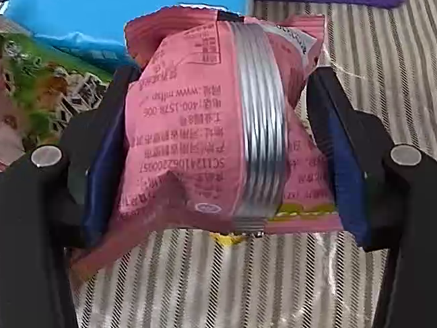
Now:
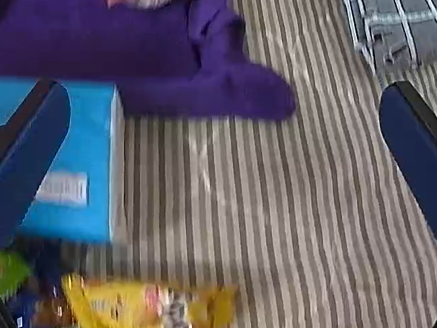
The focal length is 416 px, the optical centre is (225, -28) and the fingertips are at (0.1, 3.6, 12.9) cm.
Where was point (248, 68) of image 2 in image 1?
out of view
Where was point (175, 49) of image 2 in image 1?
out of view
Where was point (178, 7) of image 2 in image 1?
out of view
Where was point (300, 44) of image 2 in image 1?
out of view
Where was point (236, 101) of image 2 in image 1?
out of view
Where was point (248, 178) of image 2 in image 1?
[365, 52]
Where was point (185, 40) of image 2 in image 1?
out of view
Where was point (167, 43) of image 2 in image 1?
out of view
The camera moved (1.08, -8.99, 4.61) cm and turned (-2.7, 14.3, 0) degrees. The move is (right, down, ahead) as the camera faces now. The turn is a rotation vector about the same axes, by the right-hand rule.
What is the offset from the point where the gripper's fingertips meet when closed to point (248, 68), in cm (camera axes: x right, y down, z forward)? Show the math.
In image 1: out of view, so can't triangulate
Depth by eye ≈ 26.3 cm
Right of the camera = (x - centre x) · depth / focal length = (248 - 225) · 26.3 / 416 = 1.5 cm
Down from the camera = (y - centre y) · depth / focal length = (68 - (-28)) · 26.3 / 416 = 6.1 cm
From the fingertips = (right, down, depth) - fingertips = (1.5, 6.1, 26.3) - (0.1, 3.6, 12.9) = (1.4, 2.5, 13.4) cm
If I closed now, would that point be between the fingertips? no
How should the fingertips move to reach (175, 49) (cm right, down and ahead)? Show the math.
In image 1: out of view, so can't triangulate
Depth by eye ≈ 29.0 cm
Right of the camera = (x - centre x) · depth / focal length = (175 - 225) · 29.0 / 416 = -3.5 cm
Down from the camera = (y - centre y) · depth / focal length = (49 - (-28)) · 29.0 / 416 = 5.4 cm
From the fingertips = (right, down, depth) - fingertips = (-3.5, 5.4, 29.0) - (0.1, 3.6, 12.9) = (-3.6, 1.8, 16.1) cm
If I closed now, would that point be between the fingertips? no
